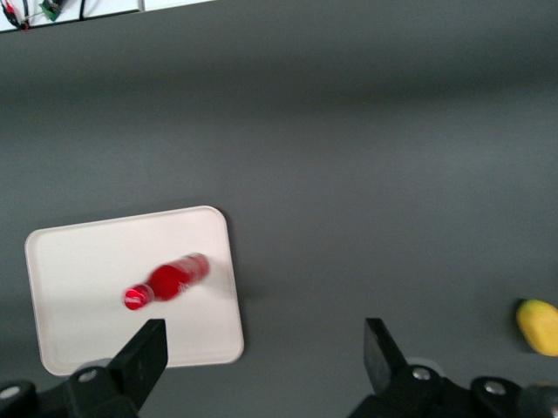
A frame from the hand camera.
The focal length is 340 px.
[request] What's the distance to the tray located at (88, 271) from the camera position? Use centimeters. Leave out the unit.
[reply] 58.3
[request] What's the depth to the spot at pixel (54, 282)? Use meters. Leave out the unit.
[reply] 0.587
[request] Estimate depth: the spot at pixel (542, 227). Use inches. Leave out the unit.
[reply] 20.3
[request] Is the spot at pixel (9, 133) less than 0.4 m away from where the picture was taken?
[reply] no
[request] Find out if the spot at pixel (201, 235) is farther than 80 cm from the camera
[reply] no
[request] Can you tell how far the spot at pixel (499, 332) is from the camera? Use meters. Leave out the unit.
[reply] 0.526
